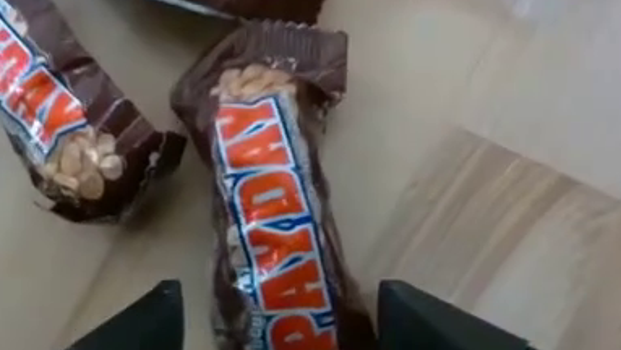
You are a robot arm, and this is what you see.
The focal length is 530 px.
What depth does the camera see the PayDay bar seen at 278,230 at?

About 0.101 m.

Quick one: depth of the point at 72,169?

About 0.105 m.

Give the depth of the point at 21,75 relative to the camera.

About 0.109 m.

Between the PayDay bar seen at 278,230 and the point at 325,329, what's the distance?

About 0.021 m.

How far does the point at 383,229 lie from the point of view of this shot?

About 0.127 m.

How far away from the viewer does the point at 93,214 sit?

About 0.107 m.

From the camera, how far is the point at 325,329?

About 0.099 m.

